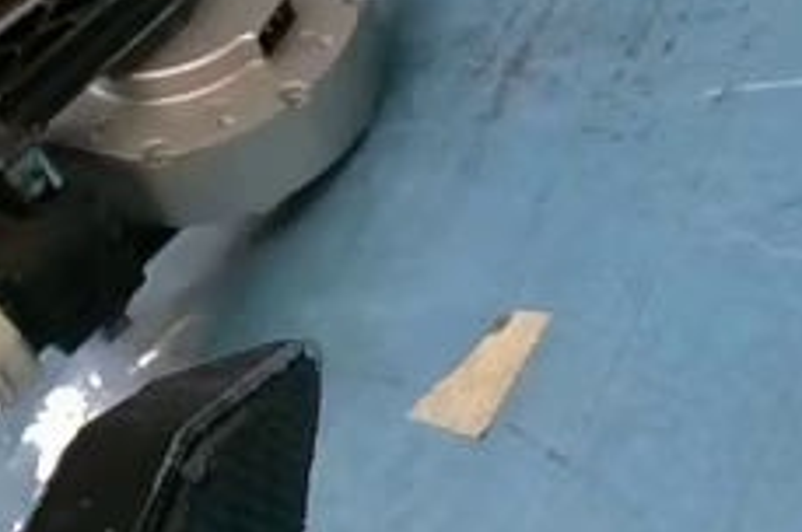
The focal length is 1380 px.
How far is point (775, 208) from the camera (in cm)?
20.8
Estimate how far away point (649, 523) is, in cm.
19.0
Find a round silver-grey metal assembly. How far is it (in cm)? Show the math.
Position in the image: (211, 127)
Edge pixels: (175, 32), (341, 156)
Size in pixels = sqrt((341 - 175)^2 + (156 - 32)^2) = 207 px
Physical size: about 4.8 cm
Depth = focal length * physical size / size in pixels = 1380 * 4.8 / 207 = 32.0 cm
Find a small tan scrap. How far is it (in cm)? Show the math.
Position in the image: (467, 397)
Edge pixels: (442, 425), (548, 319)
Size in pixels = sqrt((548 - 442)^2 + (425 - 319)^2) = 150 px
Physical size: about 2.7 cm
Depth = focal length * physical size / size in pixels = 1380 * 2.7 / 150 = 24.8 cm
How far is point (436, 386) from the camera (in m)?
0.25
